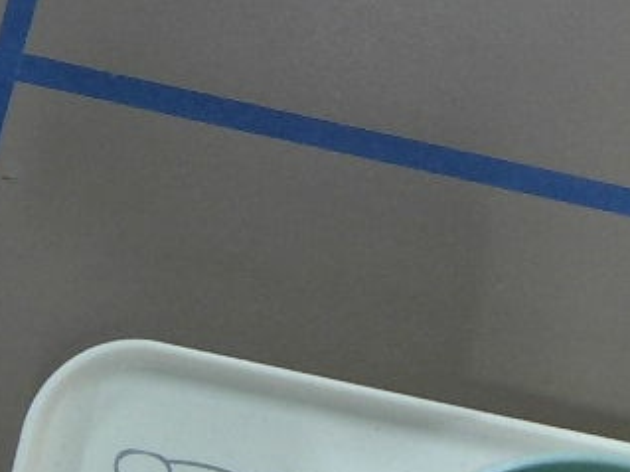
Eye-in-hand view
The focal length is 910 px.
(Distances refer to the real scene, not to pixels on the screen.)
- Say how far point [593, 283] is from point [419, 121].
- 8 centimeters
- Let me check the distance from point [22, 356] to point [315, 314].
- 10 centimeters
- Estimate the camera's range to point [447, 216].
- 32 centimeters
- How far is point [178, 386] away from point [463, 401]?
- 9 centimeters
